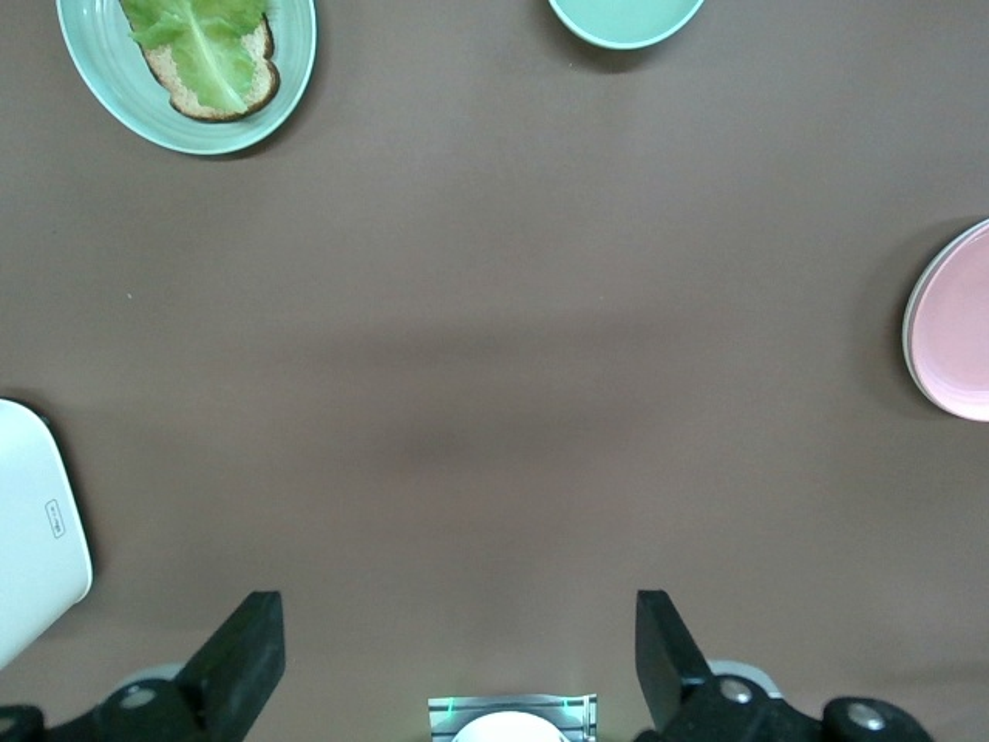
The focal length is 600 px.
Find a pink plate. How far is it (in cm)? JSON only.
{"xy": [946, 325], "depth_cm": 55.8}
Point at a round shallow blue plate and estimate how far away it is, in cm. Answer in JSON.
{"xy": [108, 61], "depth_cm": 48.2}
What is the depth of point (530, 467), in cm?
60.2
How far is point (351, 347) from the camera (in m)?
0.566
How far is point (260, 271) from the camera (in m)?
0.545
